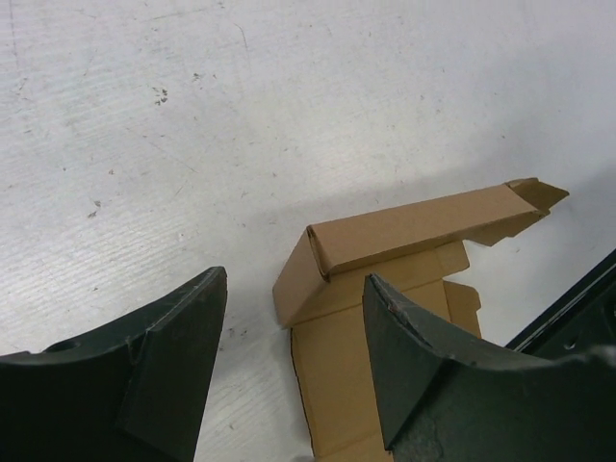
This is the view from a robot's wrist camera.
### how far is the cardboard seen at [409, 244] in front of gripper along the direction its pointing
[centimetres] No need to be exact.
approx. 3 centimetres

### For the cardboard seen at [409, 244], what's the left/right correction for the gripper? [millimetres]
right: 52 millimetres

